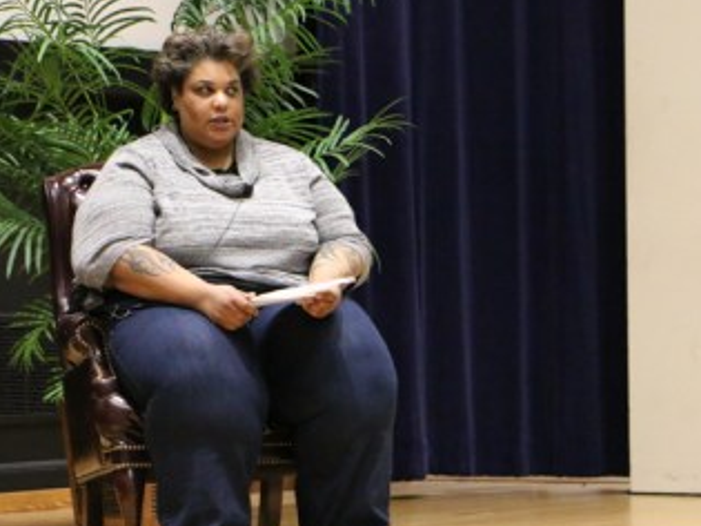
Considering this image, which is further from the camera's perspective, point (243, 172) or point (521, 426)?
point (521, 426)

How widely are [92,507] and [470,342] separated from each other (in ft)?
13.3

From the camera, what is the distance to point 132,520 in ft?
24.2

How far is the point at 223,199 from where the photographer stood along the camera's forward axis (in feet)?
24.3

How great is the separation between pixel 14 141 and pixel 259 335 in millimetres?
2435

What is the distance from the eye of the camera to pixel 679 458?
10941 mm

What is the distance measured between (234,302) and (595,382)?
4.55 meters

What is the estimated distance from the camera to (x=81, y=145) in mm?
9345

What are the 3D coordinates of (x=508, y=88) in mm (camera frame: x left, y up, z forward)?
(-465, 514, 11659)

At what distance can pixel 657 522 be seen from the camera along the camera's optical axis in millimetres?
9529

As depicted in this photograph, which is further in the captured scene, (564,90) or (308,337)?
(564,90)

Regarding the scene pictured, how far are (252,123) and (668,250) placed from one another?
1619 mm

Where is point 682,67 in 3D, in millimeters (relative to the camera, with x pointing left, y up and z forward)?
(-915, 537, 10930)

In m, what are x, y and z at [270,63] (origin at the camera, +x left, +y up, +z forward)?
(0.20, 0.50, 9.86)

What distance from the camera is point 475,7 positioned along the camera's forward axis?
11732mm

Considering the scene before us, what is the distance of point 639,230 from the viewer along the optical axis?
11.0m

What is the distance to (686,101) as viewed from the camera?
10.9 meters

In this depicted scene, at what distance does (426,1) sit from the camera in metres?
11.7

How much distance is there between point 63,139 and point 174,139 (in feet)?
5.85

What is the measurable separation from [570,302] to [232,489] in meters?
4.65

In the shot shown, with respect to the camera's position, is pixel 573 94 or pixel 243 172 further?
pixel 573 94
